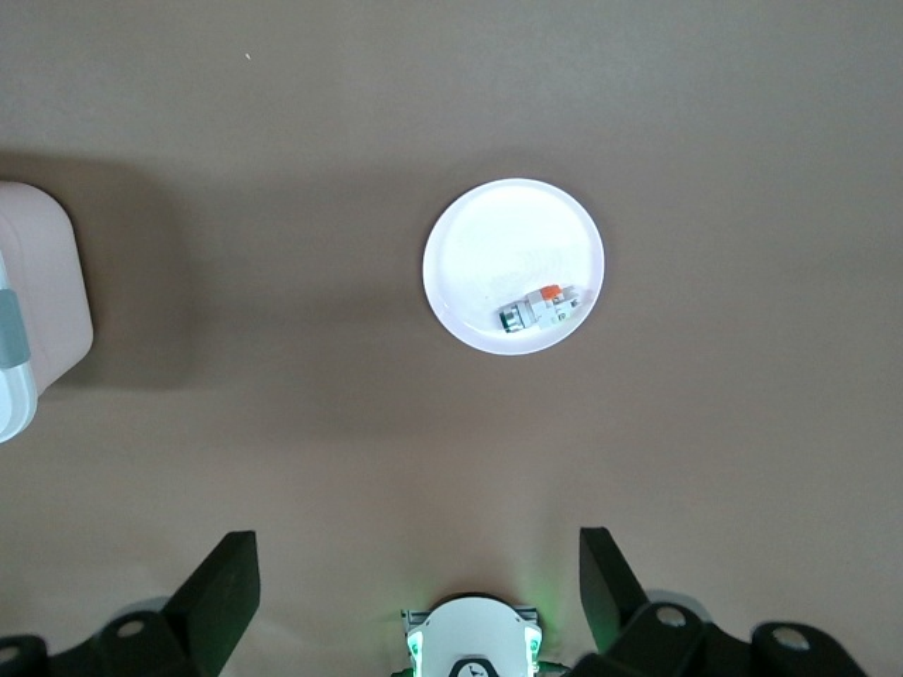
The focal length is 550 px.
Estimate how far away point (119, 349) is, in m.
0.611
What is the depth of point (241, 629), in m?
0.137
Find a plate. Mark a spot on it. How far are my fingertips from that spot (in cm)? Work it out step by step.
Where the fingertips would meet: pixel (418, 539), depth ≈ 16.4 cm
Plate: pixel (512, 239), depth ≈ 56.0 cm
Ahead = object depth - fingertip depth = 56.0 - 16.4 = 39.6 cm
Right of the fingertips ≈ 7.1 cm
Down from the fingertips ≈ -16.4 cm
Total distance = √(ahead² + right² + down²) = √(39.6² + 7.1² + (-16.4)²) = 43.4 cm
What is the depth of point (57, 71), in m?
0.505
